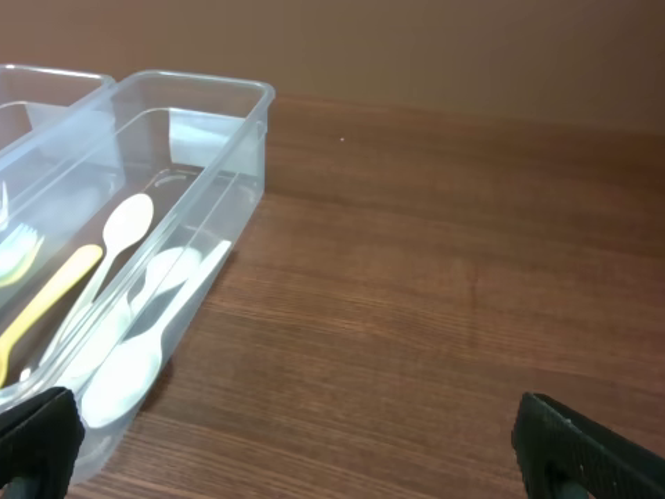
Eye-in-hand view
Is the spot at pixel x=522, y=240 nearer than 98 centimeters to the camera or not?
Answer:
yes
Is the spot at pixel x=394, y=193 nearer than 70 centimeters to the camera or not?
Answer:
yes
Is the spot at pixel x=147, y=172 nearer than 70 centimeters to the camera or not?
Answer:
yes
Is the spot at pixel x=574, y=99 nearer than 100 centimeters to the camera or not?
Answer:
yes
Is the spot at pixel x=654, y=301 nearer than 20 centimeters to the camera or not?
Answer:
no
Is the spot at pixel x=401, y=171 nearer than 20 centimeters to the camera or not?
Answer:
no
